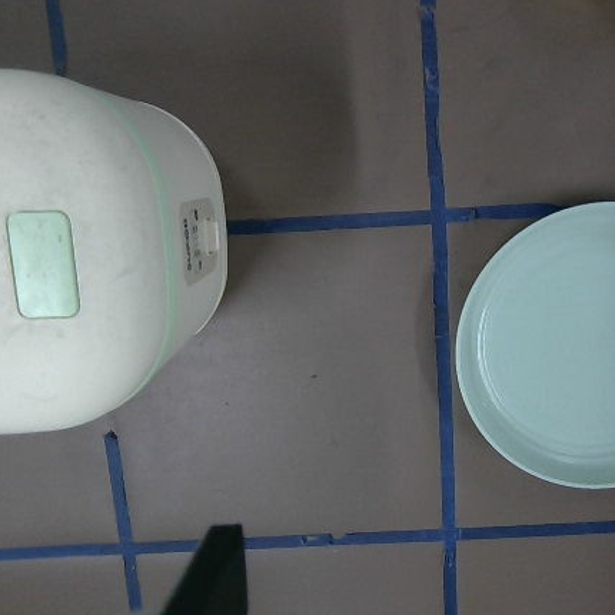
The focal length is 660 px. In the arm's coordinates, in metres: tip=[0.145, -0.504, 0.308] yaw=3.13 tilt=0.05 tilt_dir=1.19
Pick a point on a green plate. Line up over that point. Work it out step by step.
Green plate: at (605, 331)
Where the gripper would land: (420, 314)
Error right in the image ≈ 0.129 m
Error up in the image ≈ -0.012 m
Image right, in the arm's axes = (cos(yaw), sin(yaw)) = (cos(3.13), sin(3.13)) = (-1.000, 0.012)
Image up, in the arm's axes = (-sin(yaw), cos(yaw)) = (-0.012, -1.000)
Move = error right × image right + error up × image up = 0.129 × (-1.000, 0.012) + (-0.012) × (-0.012, -1.000) = (-0.129, 0.014) m
New position = tip + move = (0.145, -0.504) + (-0.129, 0.014) = (0.016, -0.490) m
Distance to move = √((-0.129)² + 0.014²) = 0.130 m
Lined up already (within 0.02 m)? 0.130 ≥ 0.02, so no
